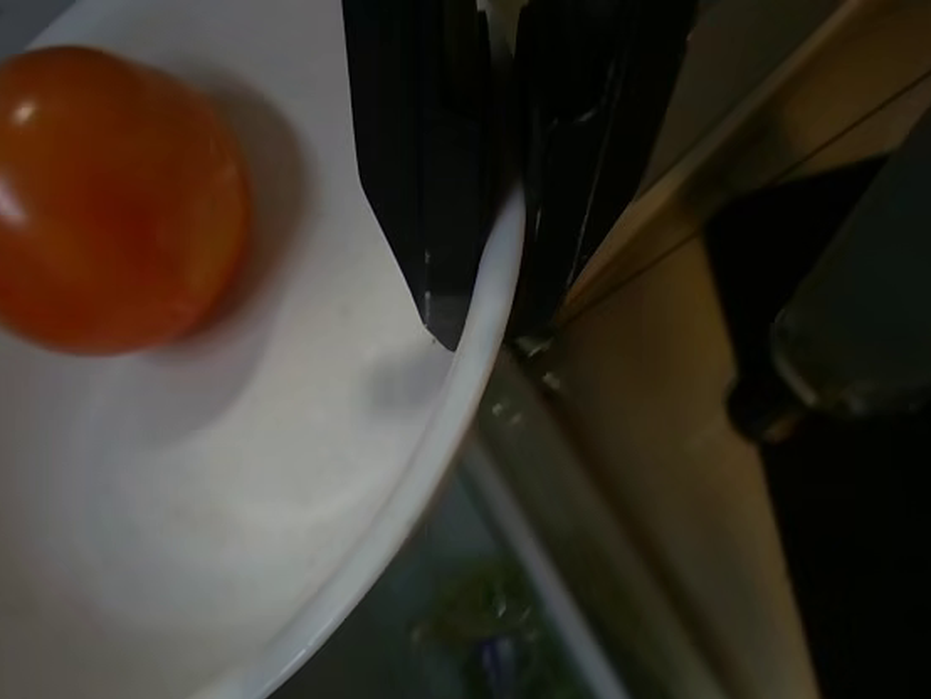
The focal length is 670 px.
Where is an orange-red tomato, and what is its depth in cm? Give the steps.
Position in the image: (74, 197)
Endpoints: (77, 47), (77, 353)
Size in the image = 353 − 47 = 306 px
Physical size ≈ 5.5 cm
Distance from the camera = focal length × physical size / size in the image = 670 × 5.5 / 306 = 12.0 cm
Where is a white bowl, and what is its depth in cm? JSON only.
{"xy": [226, 555], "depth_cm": 13.6}
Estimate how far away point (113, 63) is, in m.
0.118
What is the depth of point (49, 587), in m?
0.141
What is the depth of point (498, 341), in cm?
7.6
